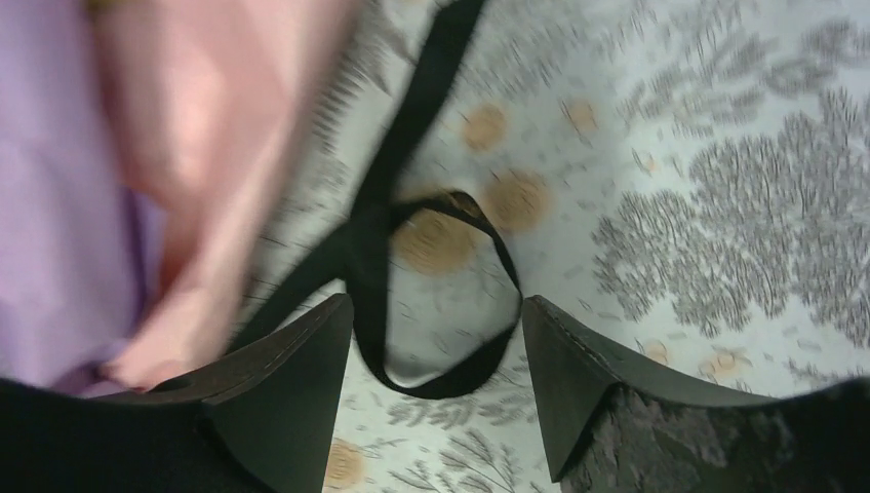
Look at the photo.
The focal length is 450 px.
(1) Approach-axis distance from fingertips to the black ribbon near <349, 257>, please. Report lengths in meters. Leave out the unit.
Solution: 0.063
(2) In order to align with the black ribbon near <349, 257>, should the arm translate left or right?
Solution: left
